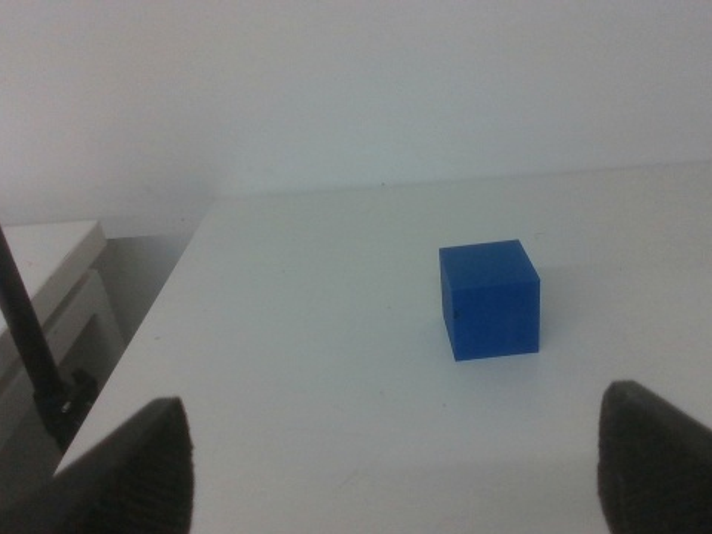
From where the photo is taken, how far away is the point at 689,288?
432 mm

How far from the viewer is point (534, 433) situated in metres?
0.338

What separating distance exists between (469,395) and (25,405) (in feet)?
1.145

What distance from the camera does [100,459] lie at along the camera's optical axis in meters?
0.094

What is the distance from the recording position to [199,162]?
655mm

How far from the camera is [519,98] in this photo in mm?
591

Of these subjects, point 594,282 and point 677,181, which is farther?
point 677,181

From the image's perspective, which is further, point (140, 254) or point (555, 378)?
point (140, 254)

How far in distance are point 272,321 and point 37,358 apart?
18.0 centimetres

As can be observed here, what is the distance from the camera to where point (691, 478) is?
85mm

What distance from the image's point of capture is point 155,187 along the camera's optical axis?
2.206ft

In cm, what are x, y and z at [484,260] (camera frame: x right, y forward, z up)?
(7.5, 39.1, 0.4)

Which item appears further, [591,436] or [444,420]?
[444,420]

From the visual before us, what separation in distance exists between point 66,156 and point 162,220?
0.106 meters

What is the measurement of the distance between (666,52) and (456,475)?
1.397 feet

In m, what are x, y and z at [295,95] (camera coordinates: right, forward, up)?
(-0.054, 0.612, 0.155)

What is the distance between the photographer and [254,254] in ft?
1.845

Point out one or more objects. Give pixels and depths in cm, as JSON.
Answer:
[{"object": "blue cube", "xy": [491, 301], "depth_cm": 37.5}]
